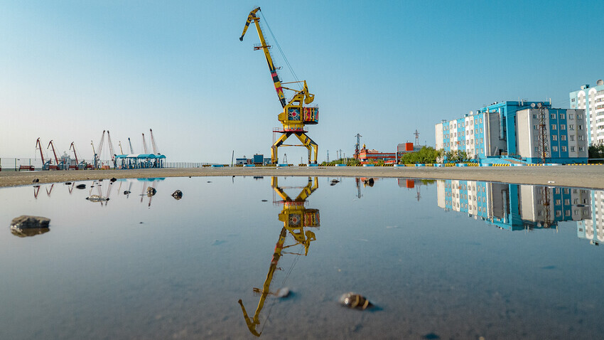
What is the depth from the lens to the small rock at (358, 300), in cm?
226.2
